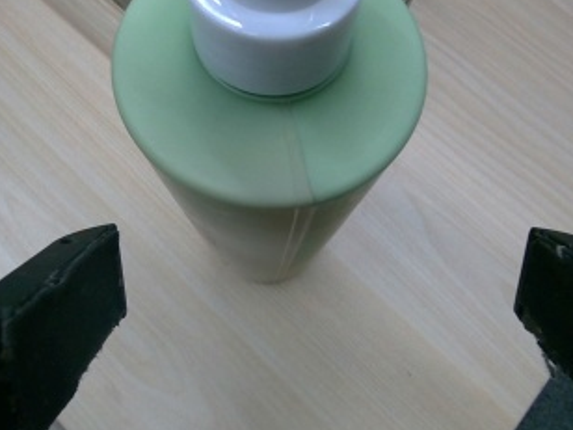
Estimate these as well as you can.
sensor-to-bottle at x=279, y=159 distance (centimeters) = 9
the bottle at x=279, y=159 to point x=527, y=56 straight line (centimeters) = 32
camera proximity point x=560, y=174 vs point x=356, y=56 = point x=356, y=56
point x=166, y=326 to point x=560, y=174 straight line (centimeters) = 30
closest between point x=294, y=237 and point x=527, y=56 = point x=294, y=237
farther target (point x=166, y=326, point x=460, y=26) = point x=460, y=26
point x=553, y=224 depth estimate (centimeters) = 29
